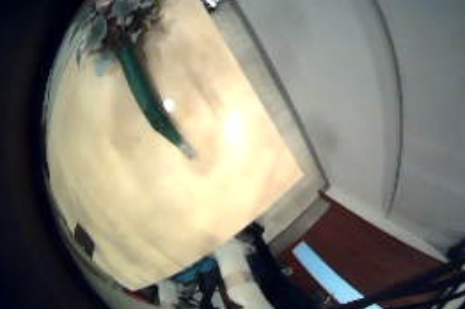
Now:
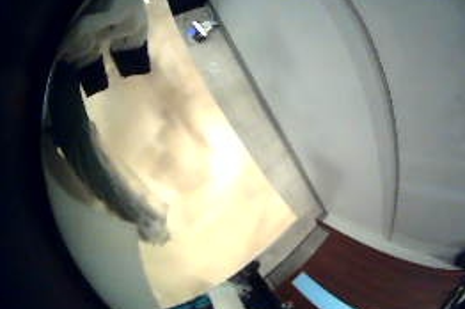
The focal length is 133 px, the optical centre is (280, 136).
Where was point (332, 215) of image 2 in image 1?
[334, 187]
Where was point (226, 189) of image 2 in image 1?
[239, 140]
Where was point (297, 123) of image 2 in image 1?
[306, 93]
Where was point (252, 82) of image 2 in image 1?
[262, 51]
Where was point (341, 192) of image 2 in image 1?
[345, 165]
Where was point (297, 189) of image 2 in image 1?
[302, 158]
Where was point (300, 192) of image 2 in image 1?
[305, 162]
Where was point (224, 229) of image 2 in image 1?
[235, 180]
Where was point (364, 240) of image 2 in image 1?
[363, 215]
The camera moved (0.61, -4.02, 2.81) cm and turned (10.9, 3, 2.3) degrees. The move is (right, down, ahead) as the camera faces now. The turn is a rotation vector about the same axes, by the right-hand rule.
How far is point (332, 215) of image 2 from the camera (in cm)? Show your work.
Match in image 1: (334, 187)
Lens distortion: too large to triangulate
Depth ~ 130.0 cm
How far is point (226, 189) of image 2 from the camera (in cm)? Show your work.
Match in image 1: (239, 140)
Lens distortion: too large to triangulate
Depth ~ 24.6 cm
